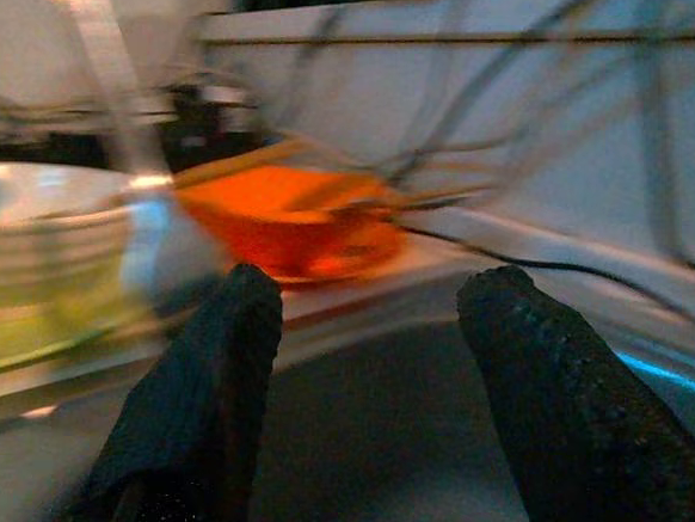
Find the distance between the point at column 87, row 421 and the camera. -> Its depth is about 205 millimetres.
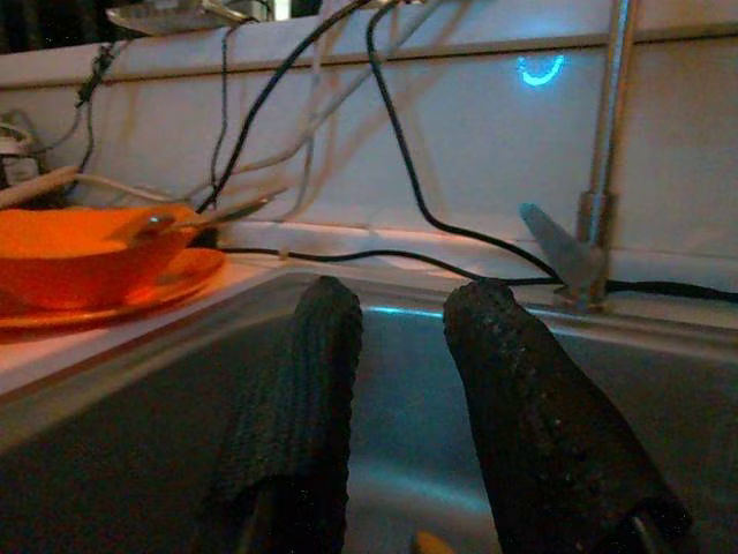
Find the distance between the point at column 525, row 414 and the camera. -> Its depth is about 65 millimetres.
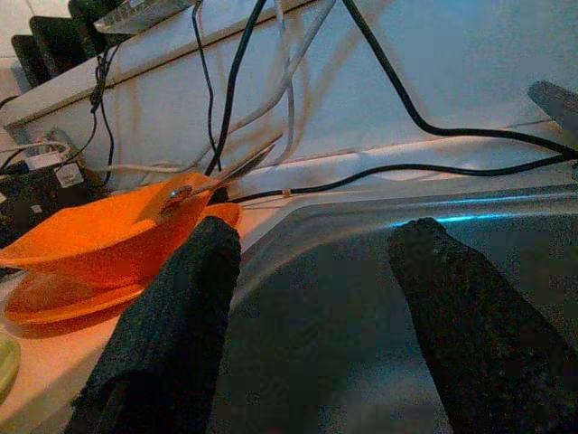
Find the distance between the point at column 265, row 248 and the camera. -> Its depth is about 319 millimetres.
